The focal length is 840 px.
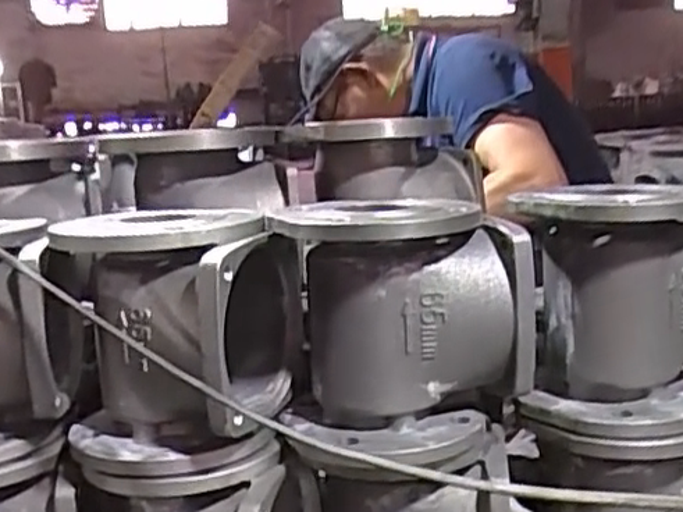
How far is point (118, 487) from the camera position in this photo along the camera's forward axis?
0.67m

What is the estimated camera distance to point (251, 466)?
688 millimetres

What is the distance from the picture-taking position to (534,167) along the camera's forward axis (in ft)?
3.90

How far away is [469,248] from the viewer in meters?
0.68

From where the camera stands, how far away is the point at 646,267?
67.7 cm

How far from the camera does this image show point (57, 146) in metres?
0.79

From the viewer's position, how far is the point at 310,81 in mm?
1411

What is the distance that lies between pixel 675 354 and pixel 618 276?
108 millimetres

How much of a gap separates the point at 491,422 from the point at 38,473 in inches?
15.61

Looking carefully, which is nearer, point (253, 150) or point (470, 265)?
point (470, 265)

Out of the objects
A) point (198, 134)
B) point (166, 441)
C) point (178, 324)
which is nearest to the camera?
point (178, 324)

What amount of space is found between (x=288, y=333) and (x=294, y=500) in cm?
15.8

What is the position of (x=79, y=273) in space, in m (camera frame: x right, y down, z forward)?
(-0.257, 0.017, 0.820)

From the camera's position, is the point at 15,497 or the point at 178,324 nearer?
the point at 178,324

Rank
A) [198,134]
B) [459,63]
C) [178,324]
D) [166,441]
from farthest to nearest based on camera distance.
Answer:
[459,63]
[198,134]
[166,441]
[178,324]

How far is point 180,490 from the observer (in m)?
0.67

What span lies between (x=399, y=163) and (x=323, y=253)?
0.23 meters

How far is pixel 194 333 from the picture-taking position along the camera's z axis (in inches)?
24.60

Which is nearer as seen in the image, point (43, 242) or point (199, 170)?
point (43, 242)

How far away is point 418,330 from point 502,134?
2.030ft

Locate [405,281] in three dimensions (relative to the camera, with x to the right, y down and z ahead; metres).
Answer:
(0.050, 0.020, 0.655)

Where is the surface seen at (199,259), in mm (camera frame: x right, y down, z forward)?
(-108, 3, 635)

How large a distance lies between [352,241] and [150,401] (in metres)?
0.22
